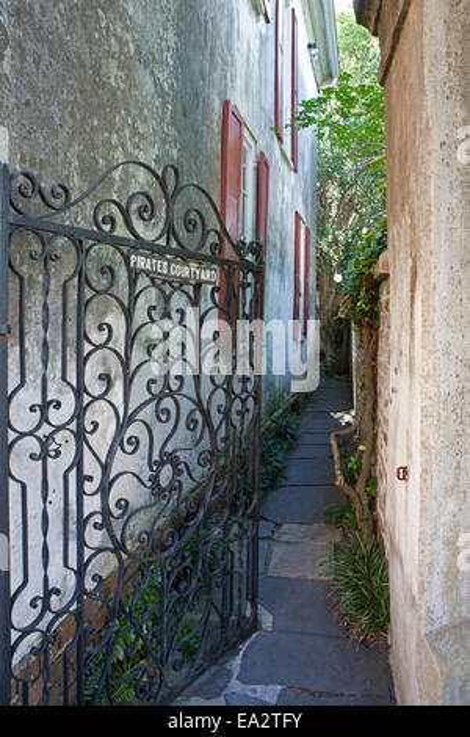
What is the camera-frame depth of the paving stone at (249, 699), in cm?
282.0
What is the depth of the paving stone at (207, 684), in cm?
296.5
